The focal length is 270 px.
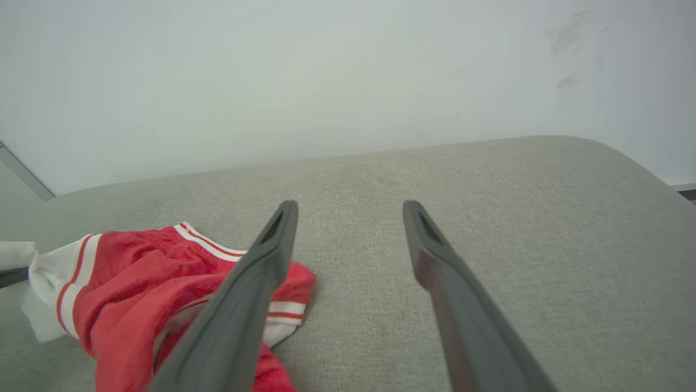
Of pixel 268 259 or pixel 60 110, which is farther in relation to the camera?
pixel 60 110

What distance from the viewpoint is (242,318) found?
2.50 inches

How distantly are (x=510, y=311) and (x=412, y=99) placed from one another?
44.7 cm

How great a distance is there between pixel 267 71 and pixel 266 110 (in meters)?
0.08

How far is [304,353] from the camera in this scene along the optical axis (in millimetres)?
201

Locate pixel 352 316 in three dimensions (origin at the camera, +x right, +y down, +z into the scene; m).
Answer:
(0.005, 0.102, 0.216)

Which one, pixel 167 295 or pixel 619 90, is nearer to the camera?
pixel 167 295

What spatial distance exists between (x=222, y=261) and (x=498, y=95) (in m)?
0.58

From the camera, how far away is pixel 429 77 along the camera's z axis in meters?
0.52

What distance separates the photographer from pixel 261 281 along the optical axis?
0.241 ft

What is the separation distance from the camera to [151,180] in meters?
0.51

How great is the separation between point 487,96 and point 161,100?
0.70 meters

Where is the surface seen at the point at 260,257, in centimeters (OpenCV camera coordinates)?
(-2.6, 1.9, 7.9)

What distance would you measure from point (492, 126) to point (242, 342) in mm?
640

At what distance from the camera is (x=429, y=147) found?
0.43 m

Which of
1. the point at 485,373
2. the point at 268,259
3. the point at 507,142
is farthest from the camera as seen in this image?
the point at 507,142

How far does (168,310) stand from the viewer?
172 millimetres

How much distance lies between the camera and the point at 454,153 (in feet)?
1.31

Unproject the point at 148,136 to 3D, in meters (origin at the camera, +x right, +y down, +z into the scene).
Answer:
(-0.482, -0.135, 0.633)

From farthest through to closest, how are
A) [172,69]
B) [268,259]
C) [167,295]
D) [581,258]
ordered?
[172,69] > [581,258] > [167,295] > [268,259]

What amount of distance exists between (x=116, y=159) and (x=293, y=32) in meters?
0.58

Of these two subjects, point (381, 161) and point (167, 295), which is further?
point (381, 161)

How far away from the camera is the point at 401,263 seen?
247mm
